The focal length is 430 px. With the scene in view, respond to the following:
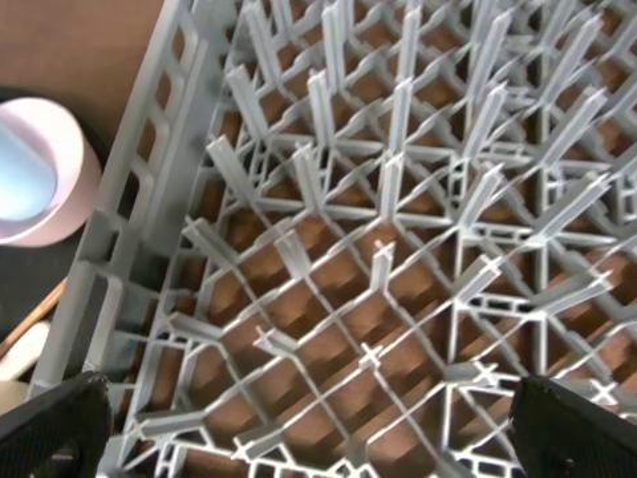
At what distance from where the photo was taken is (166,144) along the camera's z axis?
11.52 inches

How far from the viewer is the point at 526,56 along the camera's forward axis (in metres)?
0.347

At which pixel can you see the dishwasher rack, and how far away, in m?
(424,239), 0.312 m

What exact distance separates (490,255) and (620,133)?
0.481 ft

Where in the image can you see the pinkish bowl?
(57,202)

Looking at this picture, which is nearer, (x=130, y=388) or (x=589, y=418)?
(x=589, y=418)

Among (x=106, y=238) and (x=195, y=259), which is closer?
(x=106, y=238)

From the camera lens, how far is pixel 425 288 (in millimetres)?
307

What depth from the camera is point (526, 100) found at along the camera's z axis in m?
0.332

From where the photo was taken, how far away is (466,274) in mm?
247

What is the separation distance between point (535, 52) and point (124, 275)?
0.351m

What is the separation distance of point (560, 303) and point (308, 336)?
0.154m

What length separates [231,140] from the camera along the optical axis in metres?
0.357

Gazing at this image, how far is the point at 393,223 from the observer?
0.309 metres

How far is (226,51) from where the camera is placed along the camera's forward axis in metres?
0.363

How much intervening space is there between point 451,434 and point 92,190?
0.311 metres

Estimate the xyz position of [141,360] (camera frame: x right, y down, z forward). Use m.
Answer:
(-0.125, 0.086, 0.301)

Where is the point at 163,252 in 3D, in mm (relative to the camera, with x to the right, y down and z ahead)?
(-110, 10, 304)
